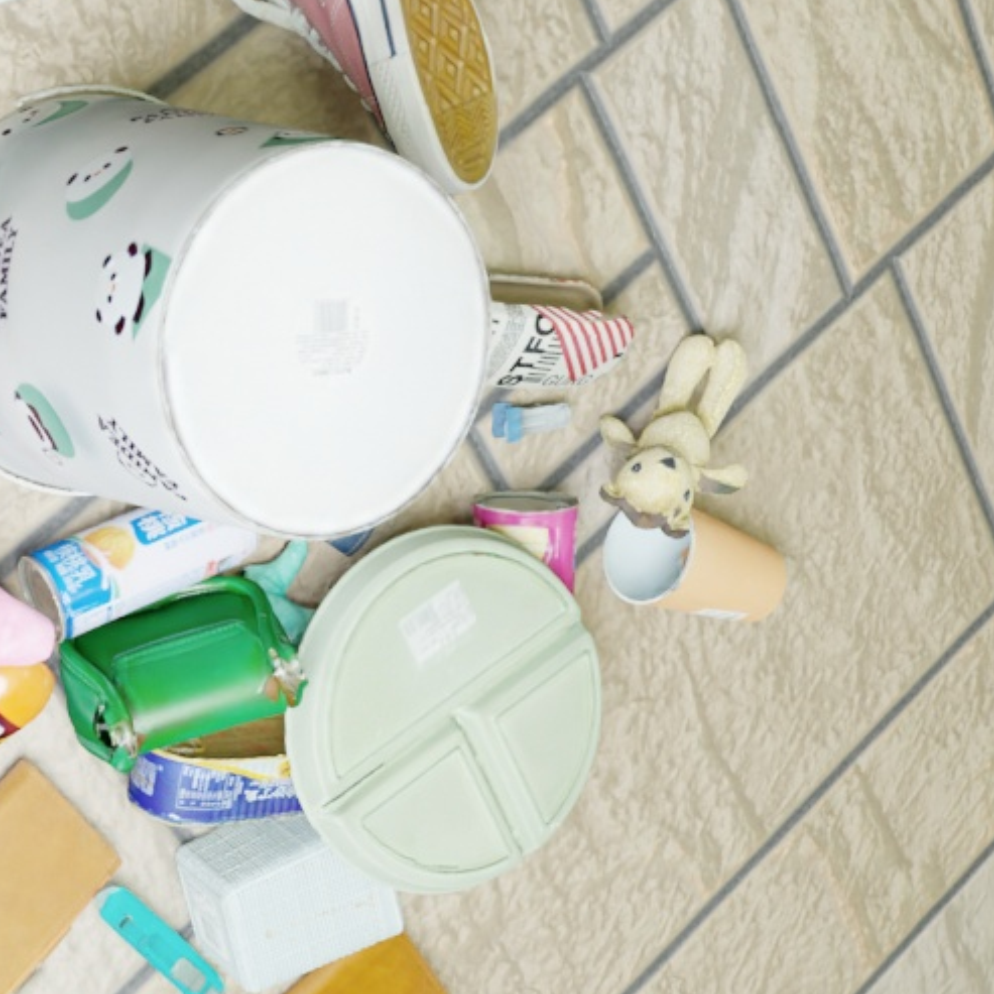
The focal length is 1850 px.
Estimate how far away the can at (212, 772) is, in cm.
112.6
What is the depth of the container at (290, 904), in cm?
116.1
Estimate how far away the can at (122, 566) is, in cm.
106.8
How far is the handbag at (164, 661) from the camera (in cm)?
106.0
